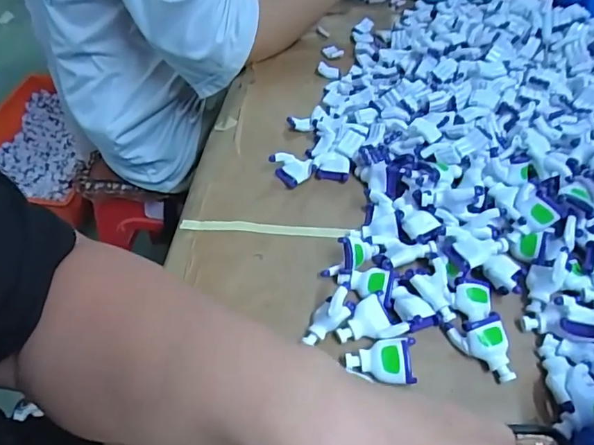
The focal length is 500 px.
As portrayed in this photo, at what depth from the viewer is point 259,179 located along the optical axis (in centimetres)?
44.2

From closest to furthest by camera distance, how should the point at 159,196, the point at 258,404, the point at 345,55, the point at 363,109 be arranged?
the point at 258,404, the point at 363,109, the point at 345,55, the point at 159,196

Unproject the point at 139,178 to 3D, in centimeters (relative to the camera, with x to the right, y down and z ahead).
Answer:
(-25.1, -7.0, 77.8)

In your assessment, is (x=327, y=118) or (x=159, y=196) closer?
(x=327, y=118)

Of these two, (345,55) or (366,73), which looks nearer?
(366,73)

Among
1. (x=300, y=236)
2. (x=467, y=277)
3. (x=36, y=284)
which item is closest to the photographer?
(x=36, y=284)

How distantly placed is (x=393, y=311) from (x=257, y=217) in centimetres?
13.4

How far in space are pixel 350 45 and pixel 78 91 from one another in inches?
16.21

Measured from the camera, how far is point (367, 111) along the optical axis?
18.36 inches

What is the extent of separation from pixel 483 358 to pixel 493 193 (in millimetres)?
132

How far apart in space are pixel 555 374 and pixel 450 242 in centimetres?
10.7

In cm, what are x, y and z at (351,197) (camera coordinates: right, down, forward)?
(4.5, -2.1, 42.5)

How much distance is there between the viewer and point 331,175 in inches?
17.31

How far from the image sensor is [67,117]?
165.9 cm

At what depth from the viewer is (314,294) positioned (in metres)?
0.359

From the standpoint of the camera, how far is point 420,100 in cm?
45.5

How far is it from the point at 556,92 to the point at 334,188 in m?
0.202

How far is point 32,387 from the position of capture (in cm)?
26.5

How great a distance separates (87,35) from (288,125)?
38.0cm

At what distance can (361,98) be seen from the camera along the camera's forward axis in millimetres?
489

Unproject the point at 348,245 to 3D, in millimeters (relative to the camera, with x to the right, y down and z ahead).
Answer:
(36, 16, 350)

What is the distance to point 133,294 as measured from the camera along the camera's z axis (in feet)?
0.906

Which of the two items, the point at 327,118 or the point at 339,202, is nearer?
the point at 339,202
